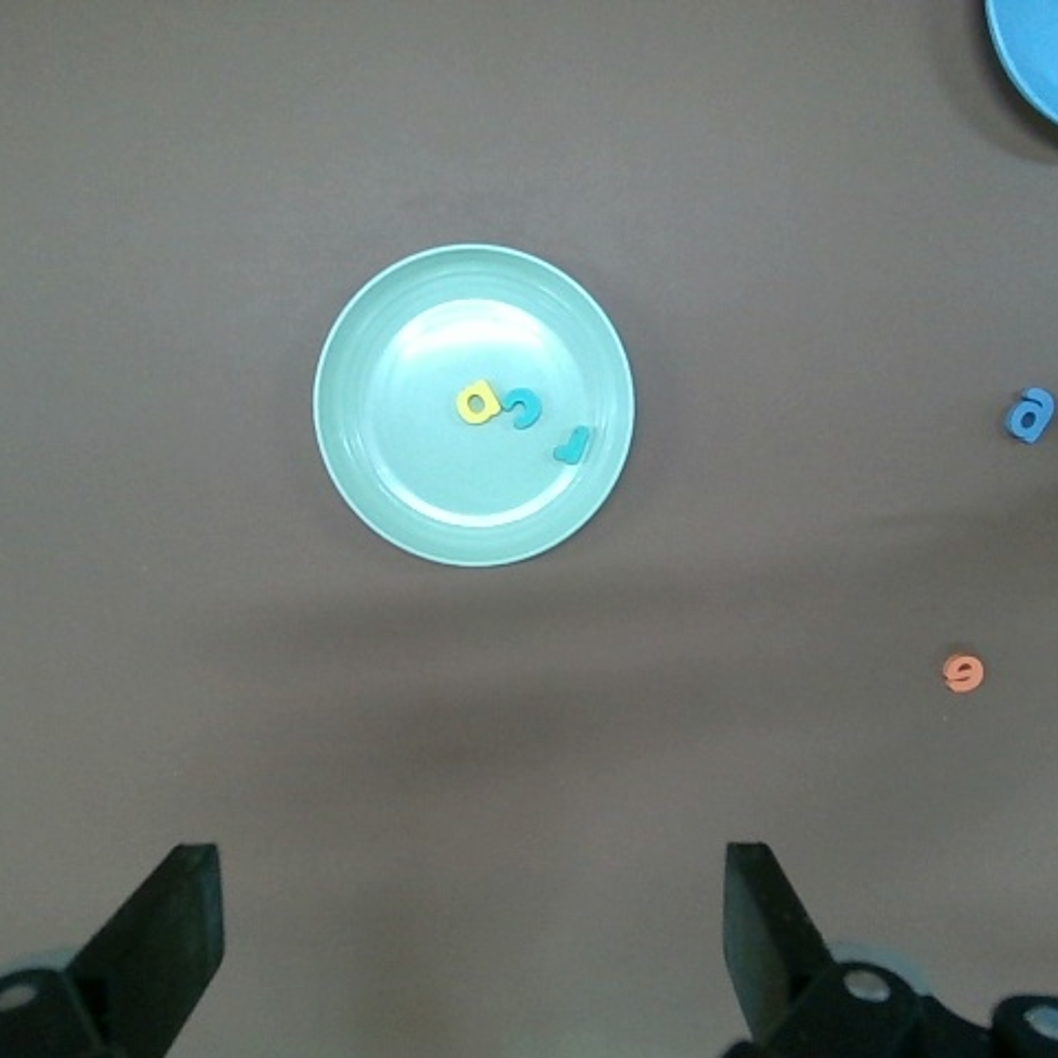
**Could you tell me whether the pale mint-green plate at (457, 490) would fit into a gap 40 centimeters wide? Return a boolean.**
True

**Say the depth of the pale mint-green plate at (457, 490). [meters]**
0.554 meters.

